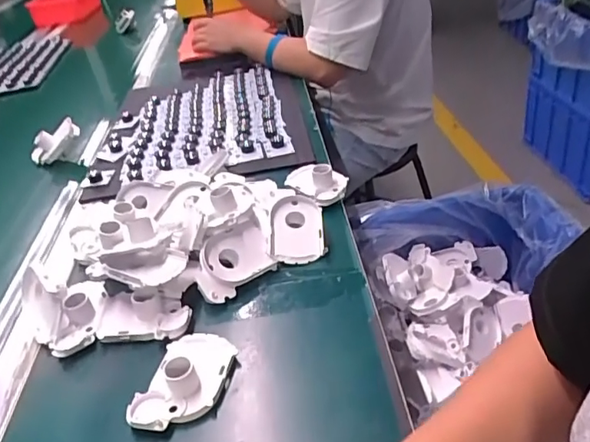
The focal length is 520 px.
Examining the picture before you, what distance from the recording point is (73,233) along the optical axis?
610 millimetres

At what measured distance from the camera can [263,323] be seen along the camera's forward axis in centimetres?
52.7

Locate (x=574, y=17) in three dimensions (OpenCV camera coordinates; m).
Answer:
(0.774, -0.565, 1.453)

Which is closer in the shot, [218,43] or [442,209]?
[442,209]

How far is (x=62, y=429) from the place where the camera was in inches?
18.04

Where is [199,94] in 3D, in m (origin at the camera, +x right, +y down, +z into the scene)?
(-0.185, -0.245, 1.015)

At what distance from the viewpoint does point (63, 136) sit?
0.875 metres

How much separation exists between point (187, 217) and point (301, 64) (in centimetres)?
54.3

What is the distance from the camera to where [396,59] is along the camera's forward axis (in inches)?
41.24

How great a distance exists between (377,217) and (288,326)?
1.382ft

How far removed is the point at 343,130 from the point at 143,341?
0.785 m

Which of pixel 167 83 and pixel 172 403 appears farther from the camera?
pixel 167 83

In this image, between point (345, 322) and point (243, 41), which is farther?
point (243, 41)

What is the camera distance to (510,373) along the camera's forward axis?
0.359m

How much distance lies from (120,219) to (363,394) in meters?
0.351

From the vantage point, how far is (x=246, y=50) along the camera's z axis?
3.753 ft

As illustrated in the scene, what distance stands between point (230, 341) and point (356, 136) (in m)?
0.769

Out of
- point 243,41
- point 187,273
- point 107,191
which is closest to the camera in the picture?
point 187,273

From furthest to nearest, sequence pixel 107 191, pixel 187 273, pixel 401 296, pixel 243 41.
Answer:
pixel 243 41 > pixel 401 296 > pixel 107 191 > pixel 187 273

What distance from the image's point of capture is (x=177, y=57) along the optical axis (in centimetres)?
123.3

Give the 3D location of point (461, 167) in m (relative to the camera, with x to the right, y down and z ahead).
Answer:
(0.466, -0.150, 1.471)

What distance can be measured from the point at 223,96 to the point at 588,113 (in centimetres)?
110.8

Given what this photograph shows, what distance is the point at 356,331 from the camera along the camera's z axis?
0.505m
